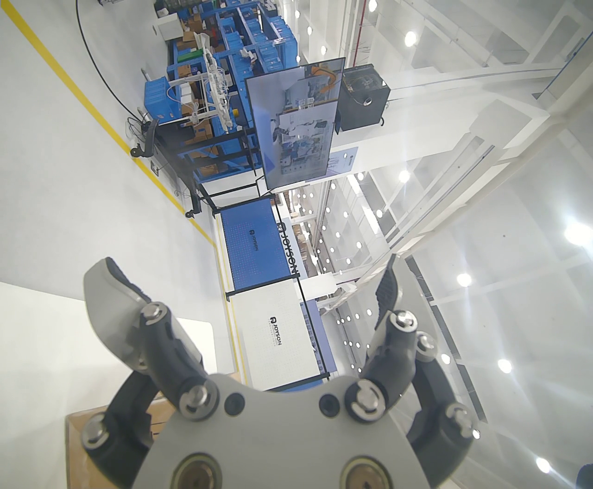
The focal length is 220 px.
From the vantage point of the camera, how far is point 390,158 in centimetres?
362.6

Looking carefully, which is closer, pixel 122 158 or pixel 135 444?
pixel 135 444

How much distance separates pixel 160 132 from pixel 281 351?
2888 millimetres

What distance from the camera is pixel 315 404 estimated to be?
0.055 meters

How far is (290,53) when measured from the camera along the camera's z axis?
300.0 centimetres

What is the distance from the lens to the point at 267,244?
352.5 centimetres

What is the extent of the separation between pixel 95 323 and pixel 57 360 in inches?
13.14

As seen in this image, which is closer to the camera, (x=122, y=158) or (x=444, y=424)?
(x=444, y=424)

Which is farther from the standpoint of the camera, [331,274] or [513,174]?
[331,274]

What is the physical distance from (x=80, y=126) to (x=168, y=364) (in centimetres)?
181.4

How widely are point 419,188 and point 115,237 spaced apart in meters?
5.774

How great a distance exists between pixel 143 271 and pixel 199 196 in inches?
68.47

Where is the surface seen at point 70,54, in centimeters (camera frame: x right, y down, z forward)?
(-135.2, -122.9, 122.8)

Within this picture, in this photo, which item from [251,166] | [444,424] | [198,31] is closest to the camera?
[444,424]

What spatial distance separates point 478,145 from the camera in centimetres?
383.5

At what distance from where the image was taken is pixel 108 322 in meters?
0.076

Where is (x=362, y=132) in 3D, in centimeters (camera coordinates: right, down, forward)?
(111.8, -163.9, 307.2)

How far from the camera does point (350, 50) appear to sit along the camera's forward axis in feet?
15.015

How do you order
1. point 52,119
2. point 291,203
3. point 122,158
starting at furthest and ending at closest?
1. point 291,203
2. point 122,158
3. point 52,119

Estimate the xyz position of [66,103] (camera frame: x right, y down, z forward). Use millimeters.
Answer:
(-1233, -822, 1144)

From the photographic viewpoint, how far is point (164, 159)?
2.341 m

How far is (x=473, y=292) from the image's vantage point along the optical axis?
4.566m

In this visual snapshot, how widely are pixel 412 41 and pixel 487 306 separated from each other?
5.246 m
